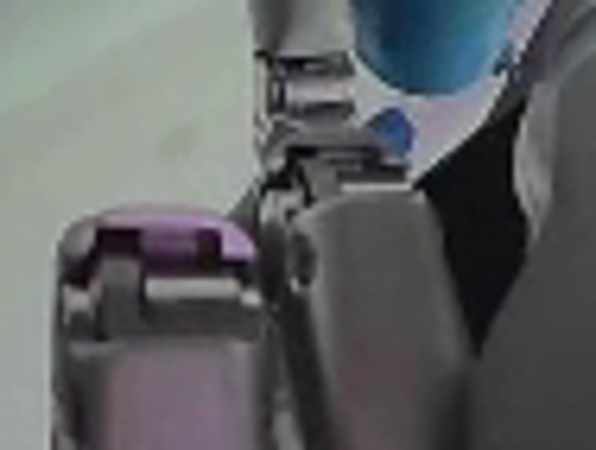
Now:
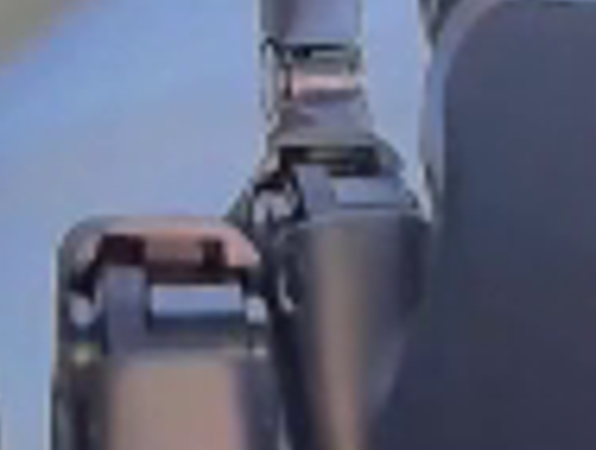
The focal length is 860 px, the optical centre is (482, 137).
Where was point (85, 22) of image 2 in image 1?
out of view
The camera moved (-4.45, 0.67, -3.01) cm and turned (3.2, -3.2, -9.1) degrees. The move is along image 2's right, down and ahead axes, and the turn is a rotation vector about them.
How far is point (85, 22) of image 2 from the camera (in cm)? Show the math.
Match in image 1: out of view, so can't triangulate
Depth ≈ 14.0 cm
